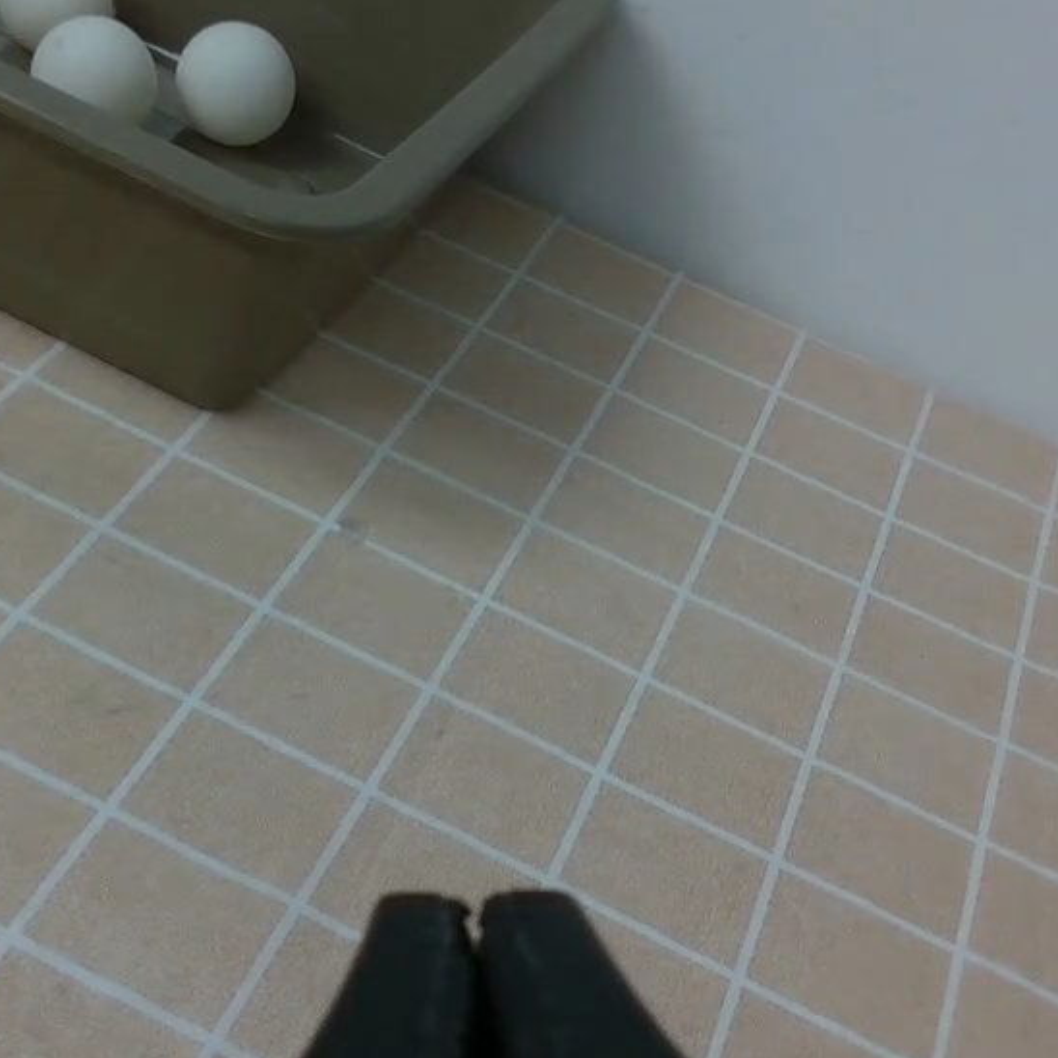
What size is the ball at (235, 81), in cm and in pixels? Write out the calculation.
Actual span ≈ 3.9 cm
Endpoints: (208, 28), (264, 139)
Apparent span = √((264 − 208)² + (139 − 28)²) = 124 px
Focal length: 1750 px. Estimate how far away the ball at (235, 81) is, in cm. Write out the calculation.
Depth = focal length × actual span ÷ apparent span = 1750 × 3.9 ÷ 124 = 55.0 cm
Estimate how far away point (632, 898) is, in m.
0.413
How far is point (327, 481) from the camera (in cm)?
49.3
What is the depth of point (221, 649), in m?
0.437
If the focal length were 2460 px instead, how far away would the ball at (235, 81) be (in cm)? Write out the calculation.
Depth = focal length × actual span ÷ apparent span = 2460 × 3.9 ÷ 124 = 77.4 cm
